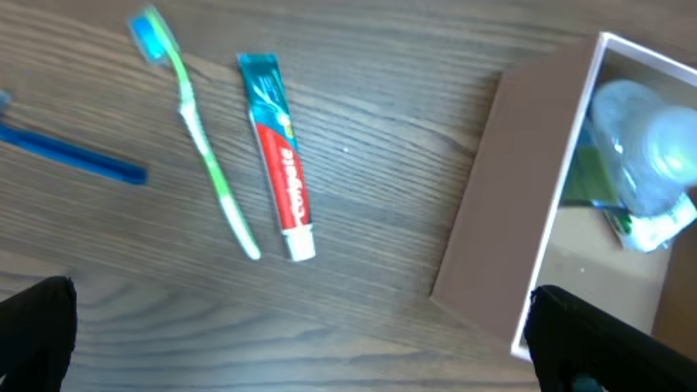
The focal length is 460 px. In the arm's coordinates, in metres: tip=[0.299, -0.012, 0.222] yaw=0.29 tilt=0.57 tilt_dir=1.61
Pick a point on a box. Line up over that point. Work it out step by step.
Box: pixel (680, 291)
Spot straight below the gripper: (250, 215)
Offset right in the picture: about 0.324 m
Offset up in the picture: about -0.057 m
Picture right, in the arm's axes = (cos(yaw), sin(yaw)) = (cos(0.29), sin(0.29)) = (0.958, 0.286)
Picture up, in the arm's axes = (-sin(yaw), cos(yaw)) = (-0.286, 0.958)
Move = offset right * picture right + offset up * picture up = 0.324 * (0.958, 0.286) + (-0.057) * (-0.286, 0.958) = (0.327, 0.038) m
Goal = tip + move = (0.299, -0.012) + (0.327, 0.038) = (0.626, 0.026) m
Length of the move = sqrt(0.327^2 + 0.038^2) = 0.329 m
Already lined up (within 0.02 m)? 0.329 >= 0.02, so no
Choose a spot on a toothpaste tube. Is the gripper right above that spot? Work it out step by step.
Toothpaste tube: pixel (270, 117)
Spot straight below the gripper: (250, 215)
Offset right in the picture: about 0.011 m
Offset up in the picture: about 0.066 m
Picture right, in the arm's axes = (cos(yaw), sin(yaw)) = (cos(0.29), sin(0.29)) = (0.958, 0.286)
Picture up, in the arm's axes = (-sin(yaw), cos(yaw)) = (-0.286, 0.958)
Move = offset right * picture right + offset up * picture up = 0.011 * (0.958, 0.286) + 0.066 * (-0.286, 0.958) = (-0.008, 0.066) m
Goal = tip + move = (0.299, -0.012) + (-0.008, 0.066) = (0.291, 0.054) m
Length of the move = sqrt((-0.008)^2 + 0.066^2) = 0.066 m
Lined up (within 0.02 m)? 0.066 >= 0.02, so no
